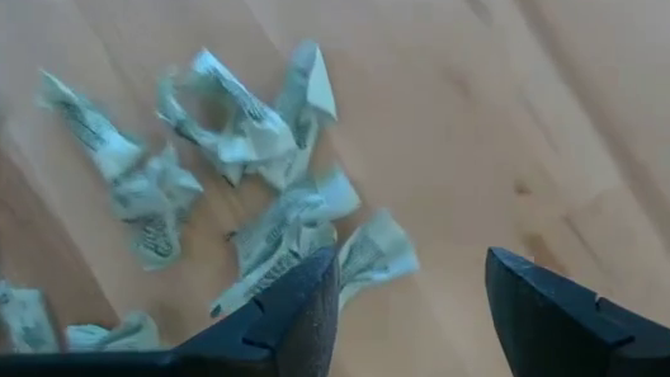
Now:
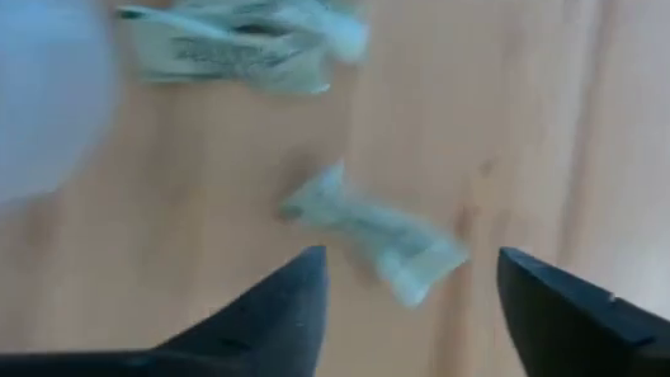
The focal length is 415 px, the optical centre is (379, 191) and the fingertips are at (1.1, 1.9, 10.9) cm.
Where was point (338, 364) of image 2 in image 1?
out of view
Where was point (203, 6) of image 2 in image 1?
[251, 253]
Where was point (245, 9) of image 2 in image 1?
[272, 234]
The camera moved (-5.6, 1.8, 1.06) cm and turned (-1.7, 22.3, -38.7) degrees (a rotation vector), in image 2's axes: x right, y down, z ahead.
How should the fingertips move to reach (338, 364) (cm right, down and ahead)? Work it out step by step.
Same point in image 1: out of view, so can't triangulate
Depth ≈ 15.2 cm
Right of the camera = (x − centre x) × depth ÷ focal length = (338 − 379) × 15.2 ÷ 415 = -1.5 cm
Down from the camera = (y − centre y) × depth ÷ focal length = (364 − 191) × 15.2 ÷ 415 = 6.3 cm
Offset = (right, down, depth) − fingertips = (-1.5, 6.3, 15.2) − (1.1, 1.9, 10.9) = (-2.6, 4.4, 4.3) cm
Between the fingers? no
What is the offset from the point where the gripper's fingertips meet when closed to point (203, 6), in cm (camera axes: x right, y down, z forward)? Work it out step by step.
Same point in image 1: (251, 253)
Lens distortion: small
Without the rotation = (251, 253) rotated by (1.7, -22.3, 38.7) degrees = (41, 77)
Disparity in x = 41 − 203 = -162 px
Pixels from centre = 41 − 379 = -338 px
Depth = (focal length × move right − pixels from centre × move ahead) ÷ disparity = (415 × (-5.6) − (-338) × 1.06) ÷ (-162) = (-2324 − (-358.28)) ÷ (-162) = -1965.72 ÷ (-162) = 12.1 cm
Right of the camera = (x − centre x) × depth ÷ focal length = (203 − 379) × 12.1 ÷ 415 = -5.1 cm
Down from the camera = (y − centre y) × depth ÷ focal length = (6 − 191) × 12.1 ÷ 415 = -5.4 cm
Offset = (right, down, depth) − fingertips = (-5.1, -5.4, 12.1) − (1.1, 1.9, 10.9) = (-6.2, -7.3, 1.2) cm
Between the fingers? no
